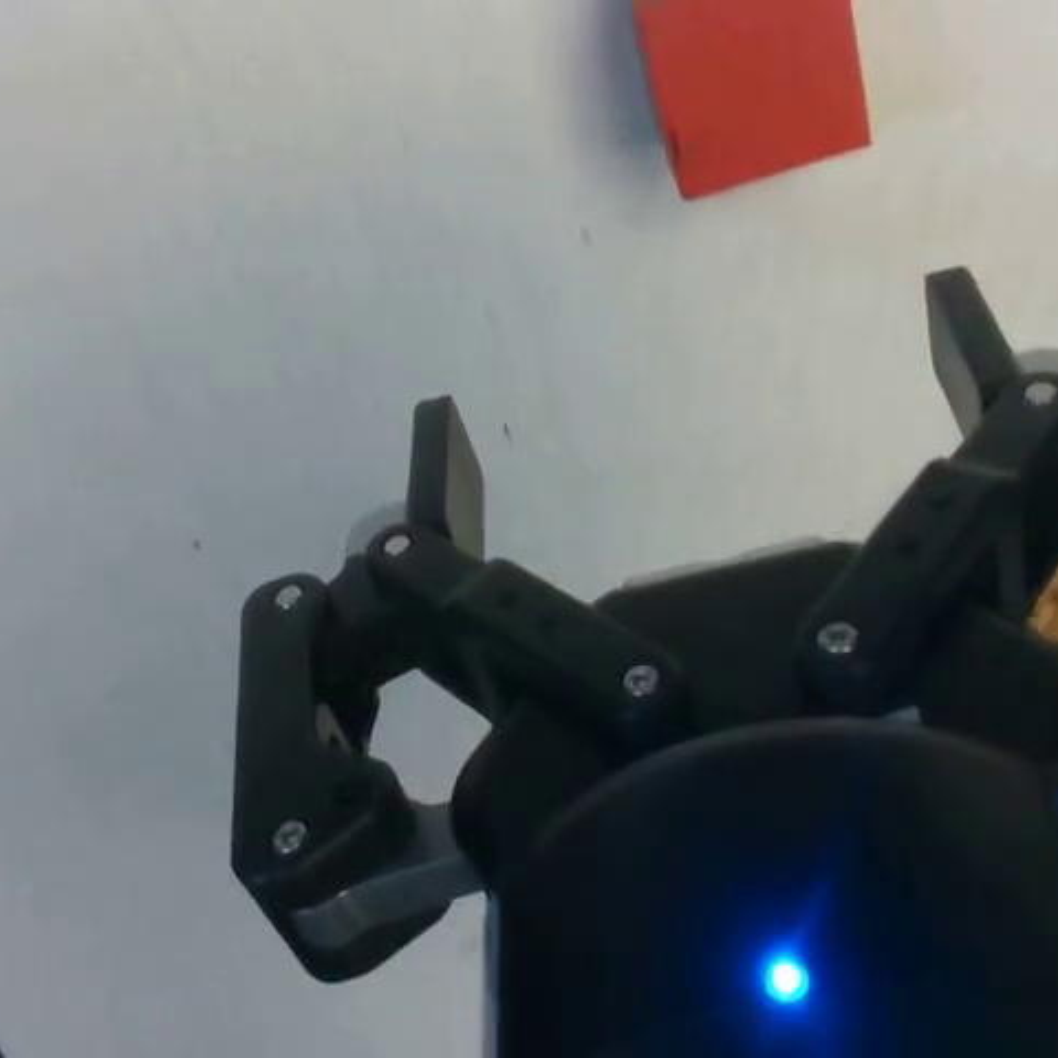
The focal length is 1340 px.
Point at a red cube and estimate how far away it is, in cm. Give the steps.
Position in the image: (754, 78)
Edge pixels: (656, 100), (858, 67)
Size in the image = sqrt((858 - 656)^2 + (100 - 67)^2) = 205 px
Actual size: about 4.8 cm
Depth = focal length * actual size / size in the image = 1340 * 4.8 / 205 = 31.4 cm
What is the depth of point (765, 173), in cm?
33.9
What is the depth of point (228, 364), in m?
0.421
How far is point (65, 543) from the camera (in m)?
0.457
